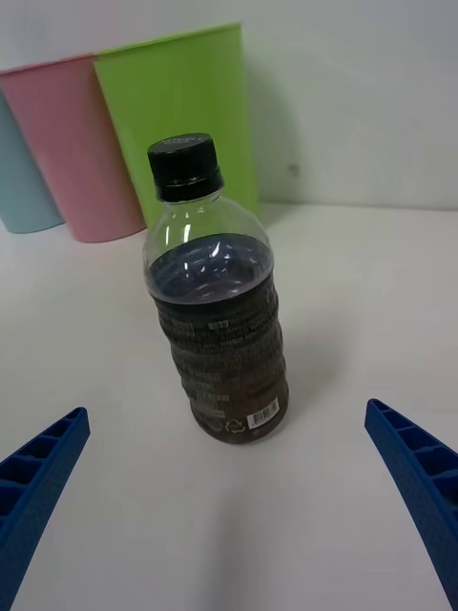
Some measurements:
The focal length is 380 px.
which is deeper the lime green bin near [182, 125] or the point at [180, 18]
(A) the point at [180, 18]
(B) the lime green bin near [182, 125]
A

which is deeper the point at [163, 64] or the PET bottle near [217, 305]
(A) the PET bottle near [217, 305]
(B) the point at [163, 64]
B

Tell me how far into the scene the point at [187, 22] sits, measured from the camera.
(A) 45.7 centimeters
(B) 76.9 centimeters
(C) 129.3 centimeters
A

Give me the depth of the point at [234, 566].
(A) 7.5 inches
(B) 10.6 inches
A

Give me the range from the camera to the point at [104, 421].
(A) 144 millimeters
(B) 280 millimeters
B

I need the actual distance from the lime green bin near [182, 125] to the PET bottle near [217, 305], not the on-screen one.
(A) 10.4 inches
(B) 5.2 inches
A

